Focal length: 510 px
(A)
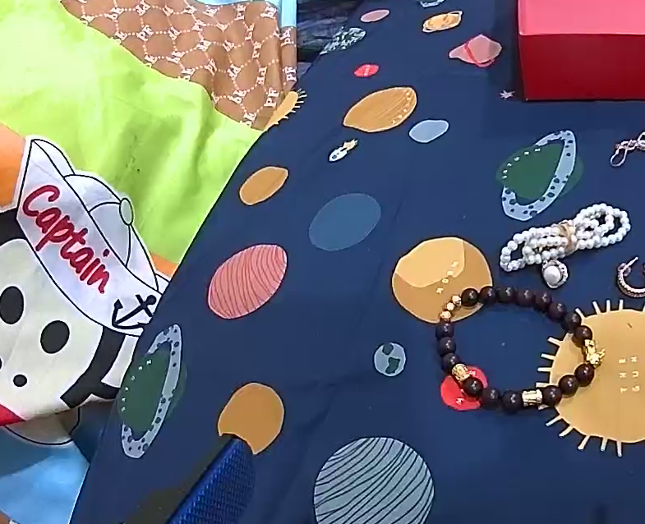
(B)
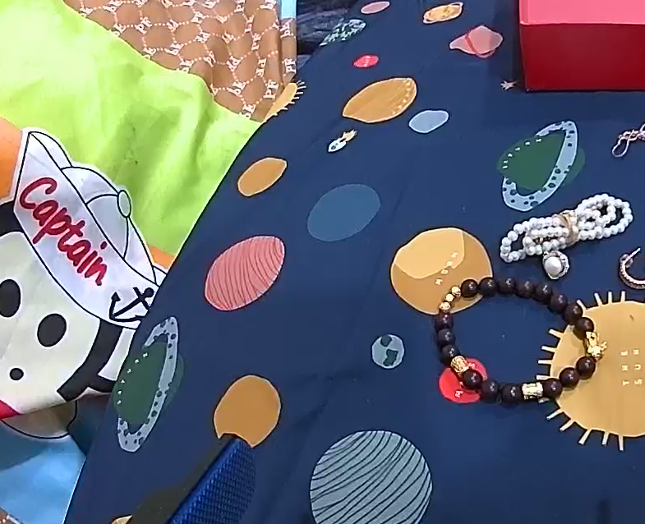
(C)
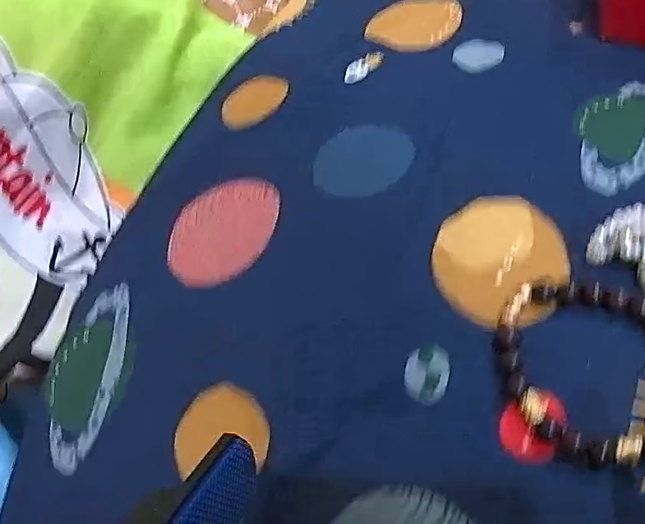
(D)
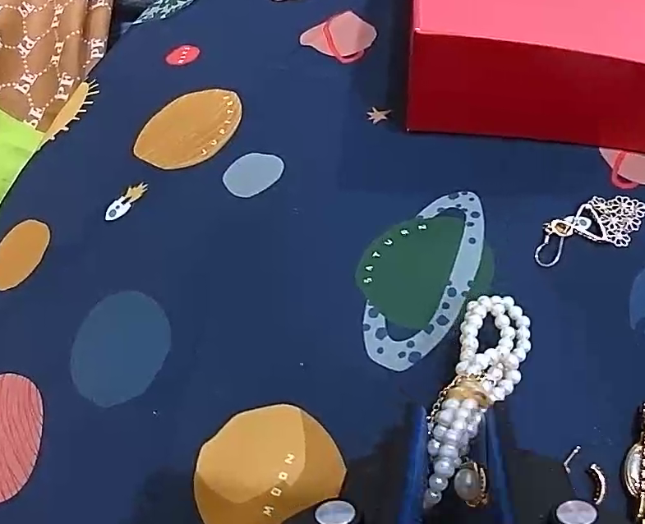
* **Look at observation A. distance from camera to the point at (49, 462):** 274 mm
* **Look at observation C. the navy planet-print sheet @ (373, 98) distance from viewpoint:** 220 mm
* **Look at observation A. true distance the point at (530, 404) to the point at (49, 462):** 288 mm
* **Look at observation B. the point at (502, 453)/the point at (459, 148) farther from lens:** the point at (459, 148)
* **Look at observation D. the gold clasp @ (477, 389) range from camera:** 117 mm
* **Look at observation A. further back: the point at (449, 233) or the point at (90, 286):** the point at (90, 286)
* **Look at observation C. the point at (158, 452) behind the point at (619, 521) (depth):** 49 mm
